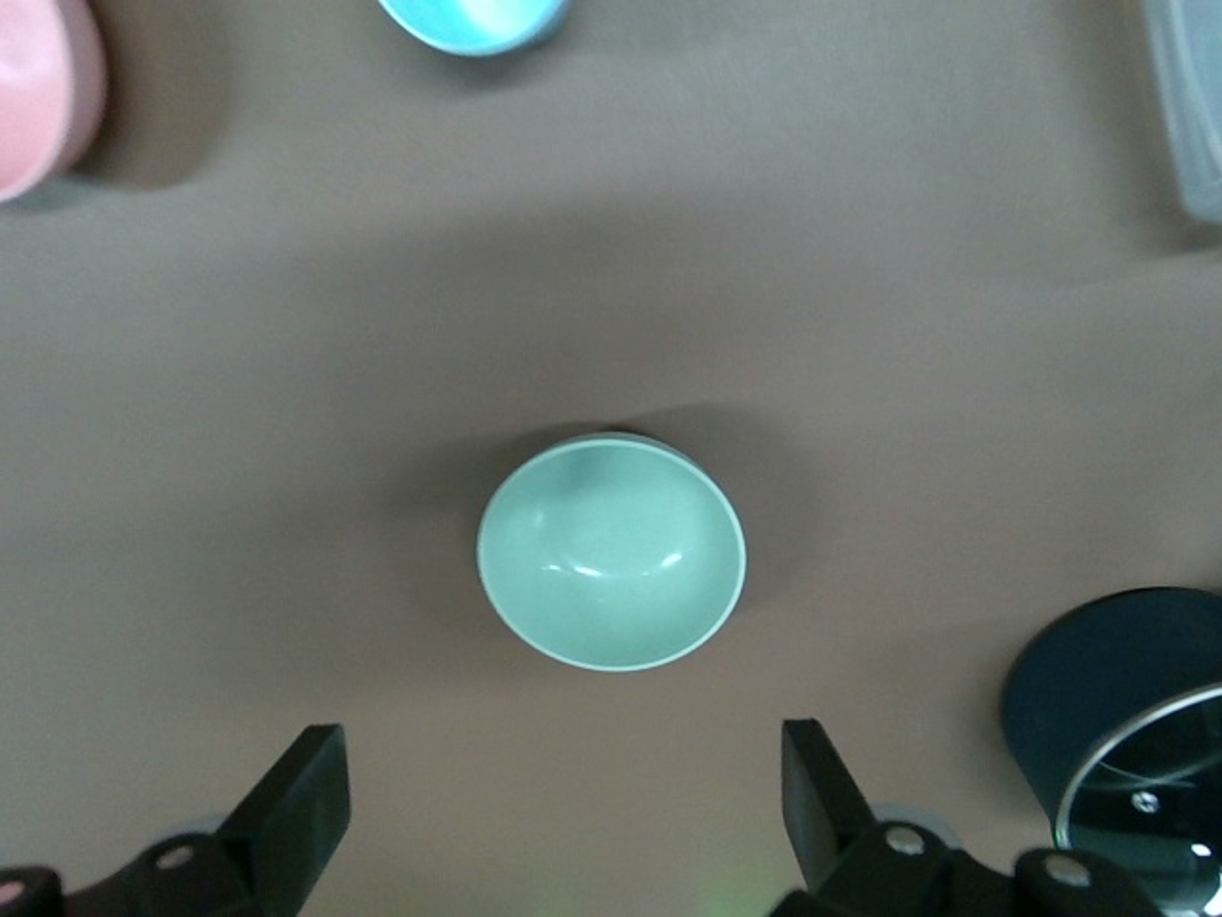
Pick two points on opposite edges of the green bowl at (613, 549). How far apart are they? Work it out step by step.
True size ≈ 13.3 cm
Edge pixels: (498, 611), (724, 498)
Size in pixels = √((724 - 498)² + (611 - 498)²) = 253 px
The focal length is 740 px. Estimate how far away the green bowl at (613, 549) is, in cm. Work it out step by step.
Distance = focal length · true size / size in pixels = 740 · 13.3 / 253 = 38.9 cm
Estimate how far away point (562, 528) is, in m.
0.41
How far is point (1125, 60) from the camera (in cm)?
31.4
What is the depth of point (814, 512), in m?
0.41
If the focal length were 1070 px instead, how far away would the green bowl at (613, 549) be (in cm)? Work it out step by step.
Distance = focal length · true size / size in pixels = 1070 · 13.3 / 253 = 56.2 cm
